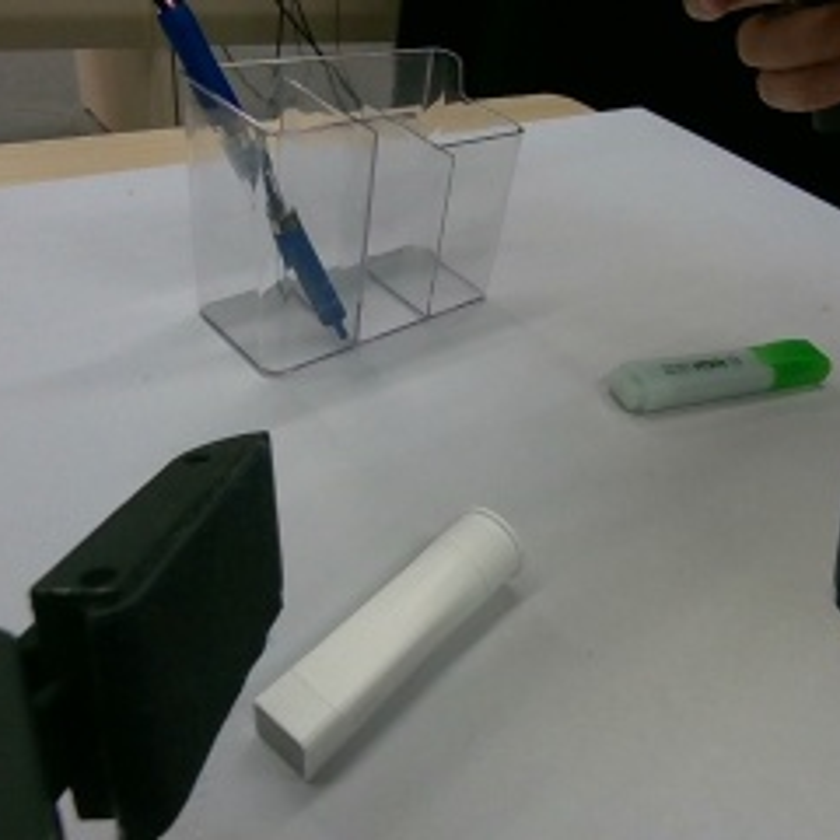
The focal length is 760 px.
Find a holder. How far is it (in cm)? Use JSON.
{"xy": [383, 155], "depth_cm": 27.5}
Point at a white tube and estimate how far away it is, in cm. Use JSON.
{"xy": [316, 705], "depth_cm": 18.6}
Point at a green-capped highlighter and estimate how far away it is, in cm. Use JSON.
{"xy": [677, 379], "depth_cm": 33.5}
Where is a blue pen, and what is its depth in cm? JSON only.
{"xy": [292, 250], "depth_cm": 27.3}
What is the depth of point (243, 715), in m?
0.200
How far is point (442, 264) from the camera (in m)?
0.340
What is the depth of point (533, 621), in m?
0.240
